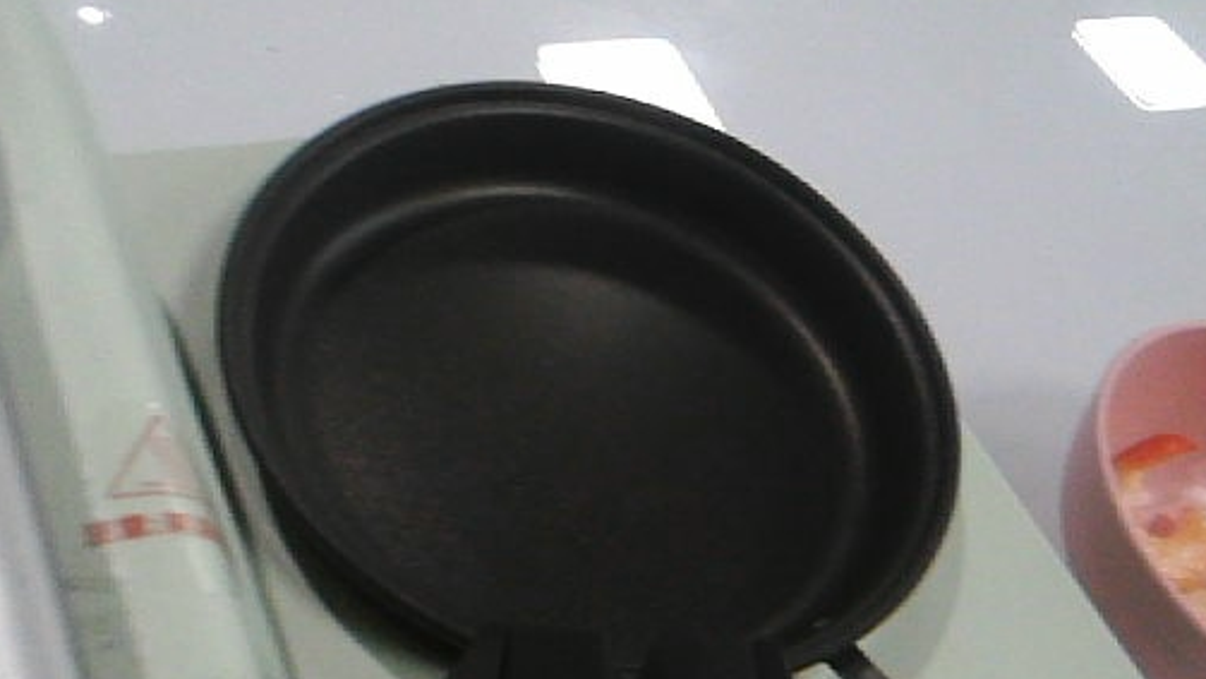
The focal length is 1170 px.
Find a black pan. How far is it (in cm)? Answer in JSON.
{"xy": [569, 368], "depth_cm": 27.7}
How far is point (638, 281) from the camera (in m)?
0.299
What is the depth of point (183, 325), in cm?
24.9
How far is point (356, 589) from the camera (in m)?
0.227
